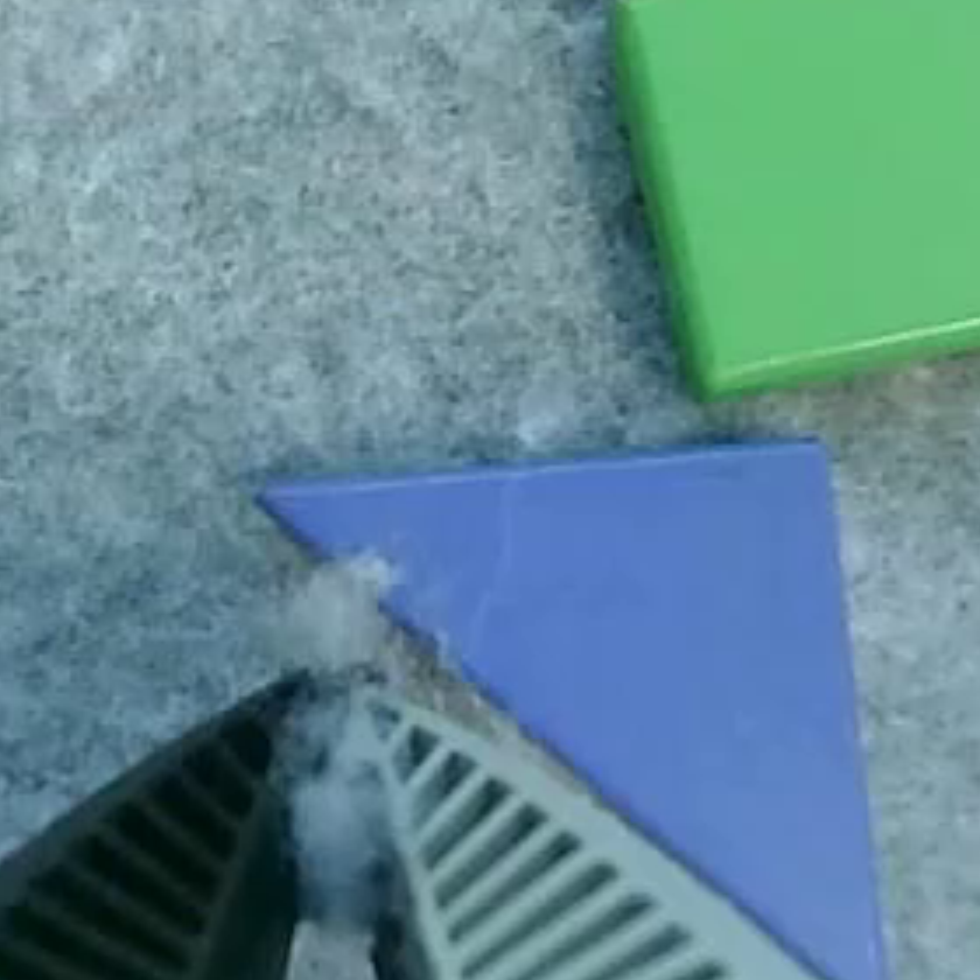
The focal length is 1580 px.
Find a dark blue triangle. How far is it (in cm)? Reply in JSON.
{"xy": [642, 600], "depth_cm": 12.7}
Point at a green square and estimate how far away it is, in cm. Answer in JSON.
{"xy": [869, 187], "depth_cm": 12.9}
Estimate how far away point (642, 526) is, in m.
0.128
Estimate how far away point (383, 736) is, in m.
0.118
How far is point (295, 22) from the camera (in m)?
0.145
